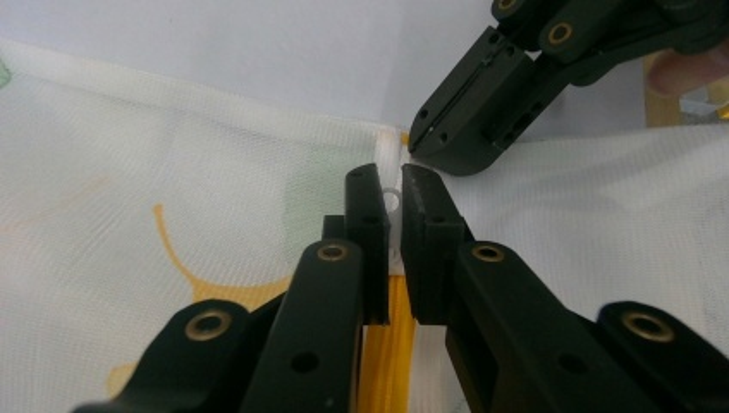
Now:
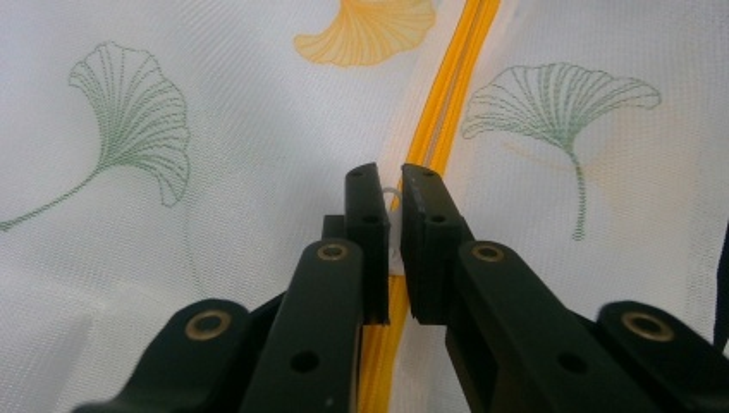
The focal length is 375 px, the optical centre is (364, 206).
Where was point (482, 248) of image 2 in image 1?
on the gripper
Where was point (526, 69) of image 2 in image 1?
hidden
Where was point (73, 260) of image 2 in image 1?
out of view
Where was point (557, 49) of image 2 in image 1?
hidden
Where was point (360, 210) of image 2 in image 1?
on the gripper
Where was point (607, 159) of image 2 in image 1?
out of view
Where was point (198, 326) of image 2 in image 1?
on the gripper
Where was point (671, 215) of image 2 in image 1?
out of view
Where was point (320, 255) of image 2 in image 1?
on the gripper
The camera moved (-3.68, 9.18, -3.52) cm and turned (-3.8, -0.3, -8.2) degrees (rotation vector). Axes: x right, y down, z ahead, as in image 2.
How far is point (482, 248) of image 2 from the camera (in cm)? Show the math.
Same point in image 1: it moves with the camera, so can't triangulate
Estimated depth ~ 6.8 cm
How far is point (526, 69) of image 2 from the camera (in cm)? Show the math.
Same point in image 1: hidden, so can't triangulate
Estimated depth ~ 13.5 cm
